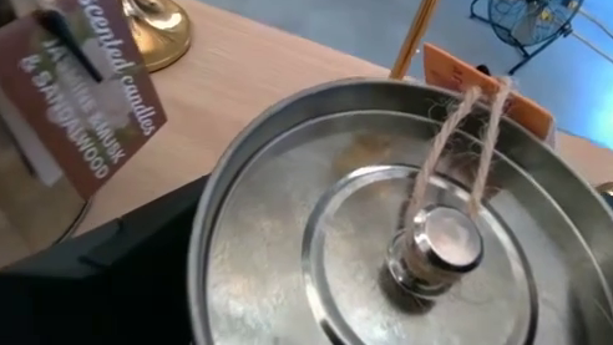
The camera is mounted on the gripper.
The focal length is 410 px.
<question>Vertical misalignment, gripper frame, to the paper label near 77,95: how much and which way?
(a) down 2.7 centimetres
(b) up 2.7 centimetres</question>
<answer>b</answer>
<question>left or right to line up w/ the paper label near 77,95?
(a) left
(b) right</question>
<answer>a</answer>
